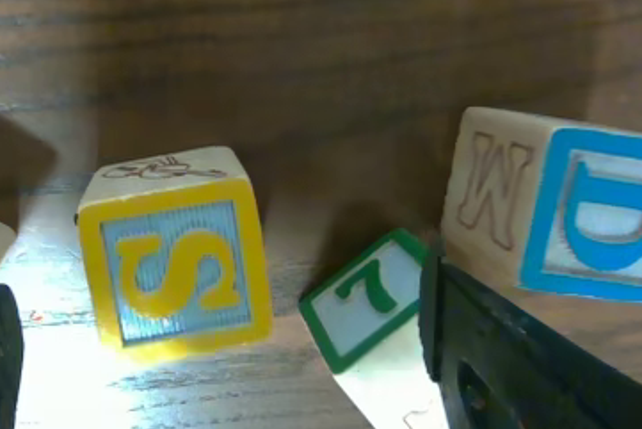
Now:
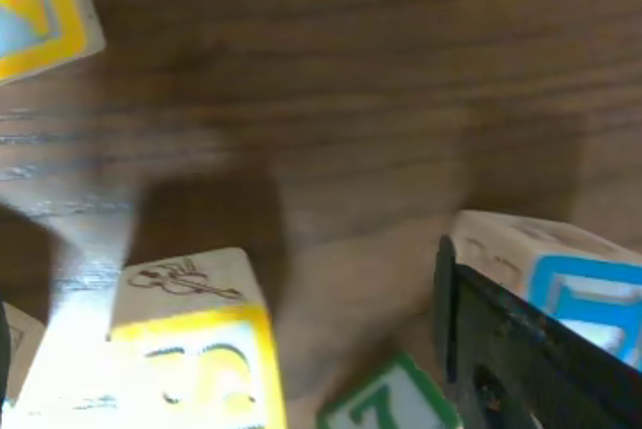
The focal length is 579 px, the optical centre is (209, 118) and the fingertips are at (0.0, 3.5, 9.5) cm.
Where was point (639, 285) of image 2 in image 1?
out of view
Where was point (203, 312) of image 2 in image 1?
[180, 189]
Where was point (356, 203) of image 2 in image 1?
[352, 98]
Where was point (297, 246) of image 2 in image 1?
[289, 145]
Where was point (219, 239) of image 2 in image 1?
[203, 137]
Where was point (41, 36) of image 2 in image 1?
out of view
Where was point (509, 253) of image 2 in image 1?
[521, 136]
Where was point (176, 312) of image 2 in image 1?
[150, 190]
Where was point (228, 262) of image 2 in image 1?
[212, 155]
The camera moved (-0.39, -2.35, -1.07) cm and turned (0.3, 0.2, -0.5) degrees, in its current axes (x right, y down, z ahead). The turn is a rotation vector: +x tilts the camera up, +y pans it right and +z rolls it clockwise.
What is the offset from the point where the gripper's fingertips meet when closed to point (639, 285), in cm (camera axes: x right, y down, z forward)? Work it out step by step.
In image 1: out of view, so can't triangulate
Depth by eye ~ 11.2 cm
Right of the camera = (x - centre x) * depth / focal length = (639 - 209) * 11.2 / 579 = 8.3 cm
Down from the camera = (y - centre y) * depth / focal length = (285 - 118) * 11.2 / 579 = 3.2 cm
From the fingertips = (right, down, depth) - fingertips = (8.3, 3.2, 11.2) - (0.0, 3.5, 9.5) = (8.3, -0.3, 1.7) cm
Is that point where the fingertips would close? no
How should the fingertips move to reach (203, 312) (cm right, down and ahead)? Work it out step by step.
In image 1: (180, 189)
Lens distortion: small
With the camera's turn undone = (180, 189) rotated by (-0.3, -0.2, 0.5) degrees = (177, 192)
Disparity in y = 192 - 312 = -120 px
Pixels from centre = 192 - 118 = 74 px
Depth = (focal length * move down - pixels from centre * move ahead) / disparity = (579 * (-2.35) - 74 * (-1.07)) / (-120) = (-1360.65 - (-79.18)) / (-120) = -1281.47 / (-120) = 10.7 cm
Right of the camera = (x - centre x) * depth / focal length = (203 - 209) * 10.7 / 579 = -0.1 cm
Down from the camera = (y - centre y) * depth / focal length = (312 - 118) * 10.7 / 579 = 3.6 cm
From the fingertips = (right, down, depth) - fingertips = (-0.1, 3.6, 10.7) - (0.0, 3.5, 9.5) = (-0.1, 0.1, 1.2) cm
Is that point where the fingertips would close? maybe
